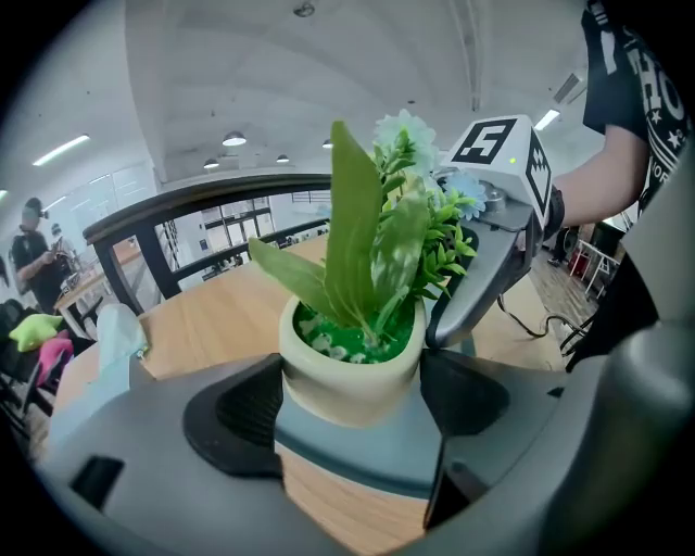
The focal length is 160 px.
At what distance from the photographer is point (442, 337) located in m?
0.079

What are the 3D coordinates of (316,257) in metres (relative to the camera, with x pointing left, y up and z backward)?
(0.105, 0.052, -0.504)

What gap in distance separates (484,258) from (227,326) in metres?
0.365

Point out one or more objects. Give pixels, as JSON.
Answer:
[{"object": "pot", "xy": [350, 375]}, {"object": "tray", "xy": [350, 455]}]

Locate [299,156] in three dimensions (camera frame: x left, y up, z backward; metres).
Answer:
(2.096, 4.844, -5.744)

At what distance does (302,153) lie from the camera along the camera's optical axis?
5.599m

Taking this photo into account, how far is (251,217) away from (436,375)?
27.007 feet

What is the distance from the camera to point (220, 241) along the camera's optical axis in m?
5.878

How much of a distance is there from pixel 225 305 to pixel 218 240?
7.777 meters

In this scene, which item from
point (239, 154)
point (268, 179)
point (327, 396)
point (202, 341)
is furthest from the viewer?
point (239, 154)

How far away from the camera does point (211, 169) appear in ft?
13.500

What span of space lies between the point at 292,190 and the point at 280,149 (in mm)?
7012

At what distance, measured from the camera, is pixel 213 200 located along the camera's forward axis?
395 mm

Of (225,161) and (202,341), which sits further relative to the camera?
(225,161)

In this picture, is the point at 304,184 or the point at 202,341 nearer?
the point at 202,341

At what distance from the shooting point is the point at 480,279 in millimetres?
79

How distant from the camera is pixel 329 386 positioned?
6.2 cm

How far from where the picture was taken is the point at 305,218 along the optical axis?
7.908 m
